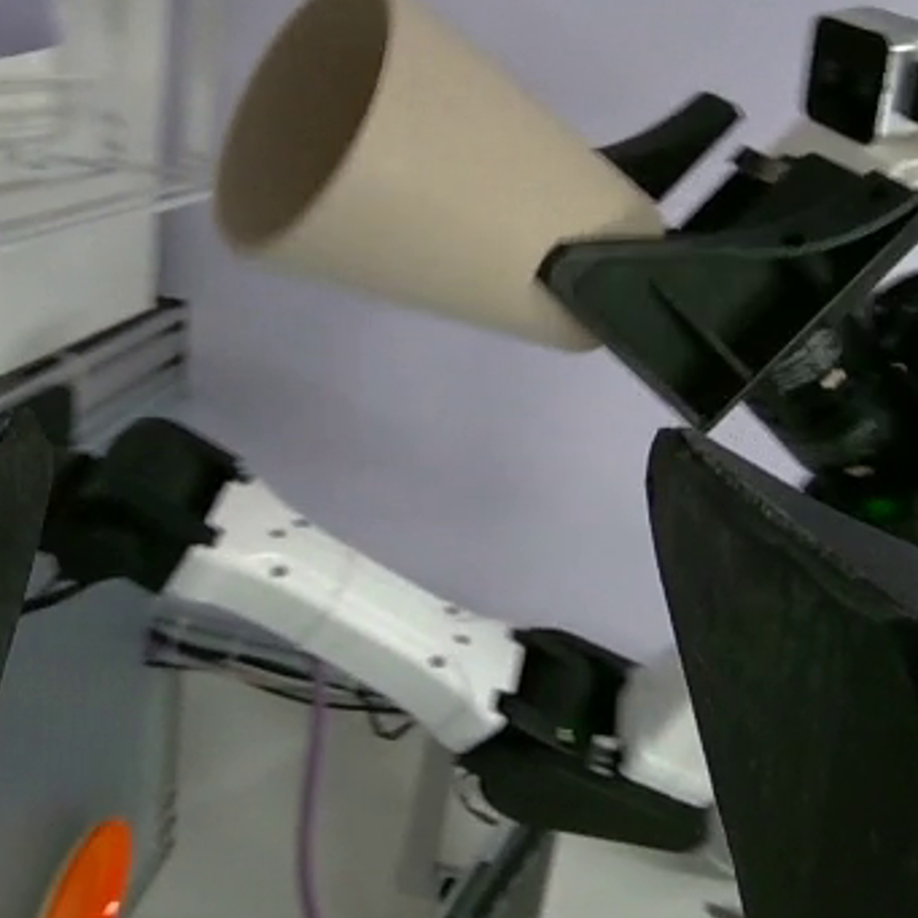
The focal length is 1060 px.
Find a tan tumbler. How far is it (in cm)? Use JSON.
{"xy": [394, 173], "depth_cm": 26.3}
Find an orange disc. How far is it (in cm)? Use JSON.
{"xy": [82, 913], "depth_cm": 82.0}
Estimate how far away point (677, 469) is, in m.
0.134
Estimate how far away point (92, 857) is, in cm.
82.3
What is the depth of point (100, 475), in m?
0.568
